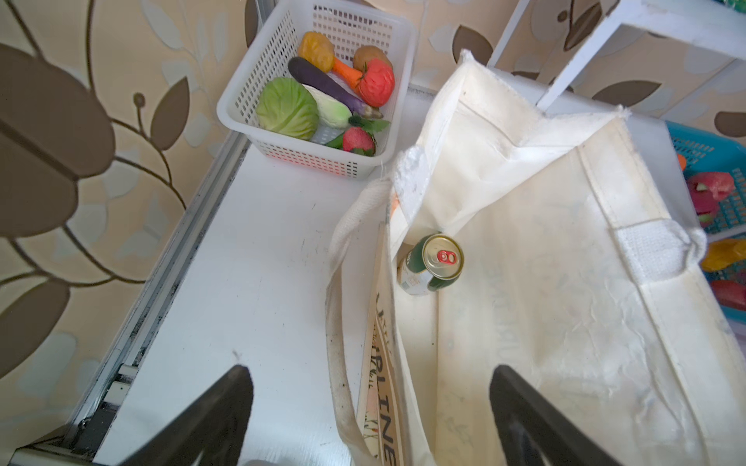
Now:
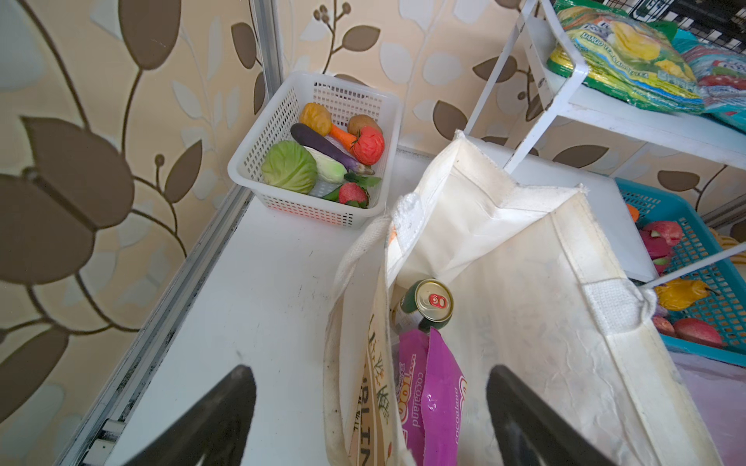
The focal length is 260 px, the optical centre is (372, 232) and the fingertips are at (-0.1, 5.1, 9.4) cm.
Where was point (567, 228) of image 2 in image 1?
[598, 164]
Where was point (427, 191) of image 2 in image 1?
[431, 138]
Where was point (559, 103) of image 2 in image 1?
[626, 7]
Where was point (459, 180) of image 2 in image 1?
[467, 117]
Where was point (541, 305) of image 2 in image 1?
[562, 254]
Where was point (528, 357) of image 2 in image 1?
[545, 308]
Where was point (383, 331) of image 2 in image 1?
[389, 303]
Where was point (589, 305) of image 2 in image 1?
[621, 252]
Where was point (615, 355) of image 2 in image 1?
[650, 306]
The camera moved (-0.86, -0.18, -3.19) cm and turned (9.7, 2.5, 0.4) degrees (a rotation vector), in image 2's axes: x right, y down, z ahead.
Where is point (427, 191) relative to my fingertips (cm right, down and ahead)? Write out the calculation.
Match in image 1: (431, 138)
Lens distortion: small, but non-square pixels can throw off triangulation
Depth by eye ≈ 21.3 cm
Right of the camera ≈ 4.5 cm
Down from the camera ≈ -3.2 cm
Offset = (right, down, depth) − fingertips = (4.5, -3.2, 21.3) − (-0.1, 5.1, 9.4) = (4.6, -8.3, 11.9) cm
Between the fingers? no
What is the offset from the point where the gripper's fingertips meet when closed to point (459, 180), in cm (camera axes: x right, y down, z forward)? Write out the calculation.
Match in image 1: (467, 117)
Lens distortion: small, but non-square pixels can throw off triangulation
Depth by eye ≈ 24.0 cm
Right of the camera ≈ 8.1 cm
Down from the camera ≈ -4.5 cm
Offset = (right, down, depth) − fingertips = (8.1, -4.5, 24.0) − (-0.1, 5.1, 9.4) = (8.2, -9.6, 14.6) cm
Between the fingers? no
